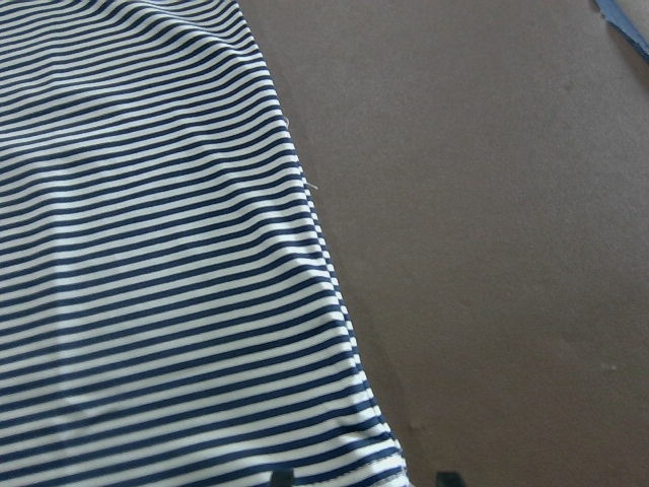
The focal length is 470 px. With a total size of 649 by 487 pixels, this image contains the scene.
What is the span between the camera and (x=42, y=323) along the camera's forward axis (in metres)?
0.20

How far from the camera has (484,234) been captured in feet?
0.65

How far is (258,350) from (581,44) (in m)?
0.21

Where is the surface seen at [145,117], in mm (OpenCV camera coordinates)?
(-90, -63, 235)

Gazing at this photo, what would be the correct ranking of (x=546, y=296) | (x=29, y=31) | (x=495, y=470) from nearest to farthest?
(x=495, y=470), (x=546, y=296), (x=29, y=31)

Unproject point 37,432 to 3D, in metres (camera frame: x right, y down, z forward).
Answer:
(-0.110, 0.073, 0.178)

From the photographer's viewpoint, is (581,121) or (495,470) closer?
(495,470)

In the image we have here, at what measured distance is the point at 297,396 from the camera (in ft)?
0.58

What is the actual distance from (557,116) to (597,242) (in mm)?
64

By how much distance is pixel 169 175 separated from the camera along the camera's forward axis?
0.22 m

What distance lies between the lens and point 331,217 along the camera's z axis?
0.680 ft

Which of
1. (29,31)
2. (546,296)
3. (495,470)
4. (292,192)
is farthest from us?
(29,31)

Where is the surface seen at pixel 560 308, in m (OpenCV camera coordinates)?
(0.092, 0.026, 0.183)

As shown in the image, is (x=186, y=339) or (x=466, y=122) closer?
(x=186, y=339)

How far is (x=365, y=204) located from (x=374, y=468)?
10.6 centimetres

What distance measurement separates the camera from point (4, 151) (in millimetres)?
230

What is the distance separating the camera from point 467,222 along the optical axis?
0.658 ft

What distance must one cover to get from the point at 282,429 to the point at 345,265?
69mm

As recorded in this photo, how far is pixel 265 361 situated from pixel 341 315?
0.04 m

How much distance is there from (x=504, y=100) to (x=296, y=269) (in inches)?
5.05

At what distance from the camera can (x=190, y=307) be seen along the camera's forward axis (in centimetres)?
19.4

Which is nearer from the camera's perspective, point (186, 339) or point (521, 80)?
point (186, 339)

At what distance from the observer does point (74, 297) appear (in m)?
0.20
